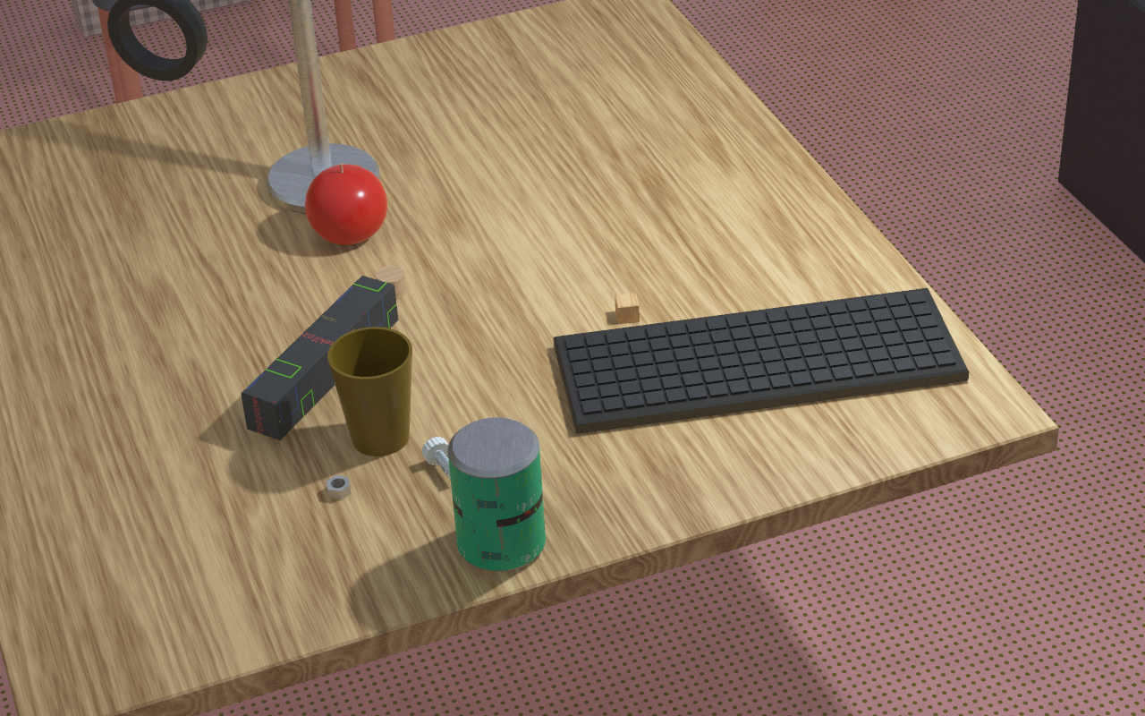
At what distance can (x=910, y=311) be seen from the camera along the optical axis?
2044 millimetres

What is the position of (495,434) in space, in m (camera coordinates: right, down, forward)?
(-0.063, 0.062, 1.778)

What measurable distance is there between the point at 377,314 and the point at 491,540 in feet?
1.131

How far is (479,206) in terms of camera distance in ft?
7.338

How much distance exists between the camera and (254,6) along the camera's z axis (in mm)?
3995

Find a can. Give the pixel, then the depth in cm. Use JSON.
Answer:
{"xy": [497, 493], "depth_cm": 175.4}

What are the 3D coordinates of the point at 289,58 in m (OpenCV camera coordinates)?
(-0.495, -0.523, 3.841)

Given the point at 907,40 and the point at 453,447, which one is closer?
the point at 453,447

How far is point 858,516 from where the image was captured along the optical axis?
9.344 ft

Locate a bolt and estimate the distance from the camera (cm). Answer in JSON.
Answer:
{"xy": [437, 454], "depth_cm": 190.8}

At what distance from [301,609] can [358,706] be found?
33.97 inches

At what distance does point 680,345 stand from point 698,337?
0.066 feet

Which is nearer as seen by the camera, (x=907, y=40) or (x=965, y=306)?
(x=965, y=306)

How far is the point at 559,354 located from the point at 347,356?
0.206m

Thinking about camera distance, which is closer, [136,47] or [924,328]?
[924,328]

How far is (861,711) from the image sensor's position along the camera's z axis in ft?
8.472

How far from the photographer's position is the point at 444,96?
241.0cm

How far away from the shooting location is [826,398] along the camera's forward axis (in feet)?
6.448

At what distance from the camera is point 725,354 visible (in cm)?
200.2
